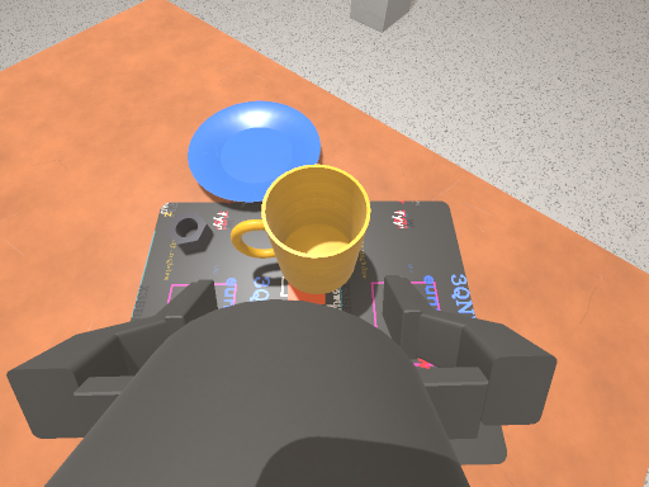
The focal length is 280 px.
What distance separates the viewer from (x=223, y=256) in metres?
0.328

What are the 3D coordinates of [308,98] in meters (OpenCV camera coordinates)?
(-0.025, -0.228, 0.443)

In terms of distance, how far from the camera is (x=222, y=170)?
1.227 feet

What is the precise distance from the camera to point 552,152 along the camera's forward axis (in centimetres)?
147.2

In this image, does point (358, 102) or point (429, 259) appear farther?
point (358, 102)

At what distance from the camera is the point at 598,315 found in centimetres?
30.6

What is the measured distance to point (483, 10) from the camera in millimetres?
2027

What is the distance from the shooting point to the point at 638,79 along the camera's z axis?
5.676ft

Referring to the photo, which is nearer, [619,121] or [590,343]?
[590,343]

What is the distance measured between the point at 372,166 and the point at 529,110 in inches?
69.19

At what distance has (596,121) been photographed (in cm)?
157.4

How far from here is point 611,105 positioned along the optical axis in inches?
64.06

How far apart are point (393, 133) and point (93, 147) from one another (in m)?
0.427

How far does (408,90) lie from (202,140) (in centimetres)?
162.3

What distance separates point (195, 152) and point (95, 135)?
0.542ft

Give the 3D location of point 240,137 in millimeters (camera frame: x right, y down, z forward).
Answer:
(-120, -150, 401)

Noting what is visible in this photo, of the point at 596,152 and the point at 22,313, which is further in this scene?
the point at 596,152
